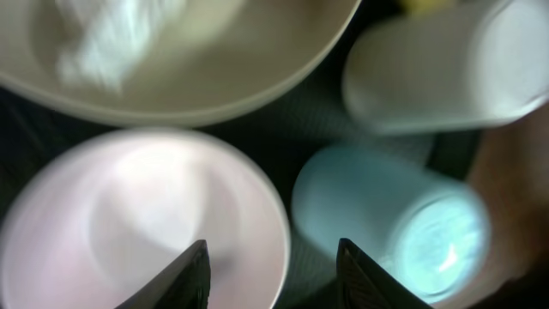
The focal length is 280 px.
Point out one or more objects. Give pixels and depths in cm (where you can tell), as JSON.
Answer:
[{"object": "small pink bowl", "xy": [129, 214], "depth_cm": 15.5}, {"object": "cream bowl", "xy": [214, 86], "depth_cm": 14.7}, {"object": "light blue cup", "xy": [395, 214], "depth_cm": 11.9}, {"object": "white tissue wad", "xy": [120, 34]}]

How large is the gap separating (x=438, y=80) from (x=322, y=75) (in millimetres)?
75

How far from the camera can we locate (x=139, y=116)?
11.9 centimetres

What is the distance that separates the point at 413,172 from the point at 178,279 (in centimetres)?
12.0

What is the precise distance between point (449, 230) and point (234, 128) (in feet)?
0.41

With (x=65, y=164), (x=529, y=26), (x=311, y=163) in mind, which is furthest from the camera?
(x=311, y=163)

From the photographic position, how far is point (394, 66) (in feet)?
0.49

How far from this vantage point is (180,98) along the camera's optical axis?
0.14m

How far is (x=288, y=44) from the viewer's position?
153 millimetres

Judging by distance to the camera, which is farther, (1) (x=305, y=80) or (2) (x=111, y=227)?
(1) (x=305, y=80)

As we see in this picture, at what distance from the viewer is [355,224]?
13.5 centimetres

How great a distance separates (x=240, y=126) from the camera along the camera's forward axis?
0.18 metres

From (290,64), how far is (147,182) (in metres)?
0.10

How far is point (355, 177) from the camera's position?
15.1 centimetres

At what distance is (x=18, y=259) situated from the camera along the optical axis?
0.13m

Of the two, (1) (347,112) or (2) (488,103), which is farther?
(1) (347,112)

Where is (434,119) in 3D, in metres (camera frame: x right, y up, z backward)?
(0.084, 0.019, -0.146)

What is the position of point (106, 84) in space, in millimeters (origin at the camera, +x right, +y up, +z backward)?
(-75, 31, -123)
